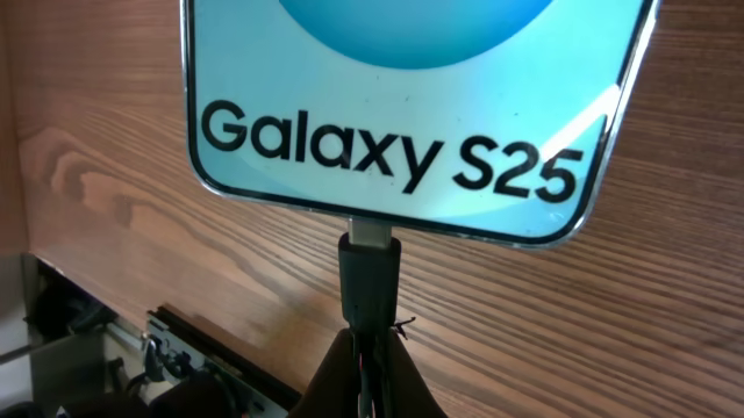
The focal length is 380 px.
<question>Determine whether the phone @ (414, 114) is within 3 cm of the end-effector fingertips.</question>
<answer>No</answer>
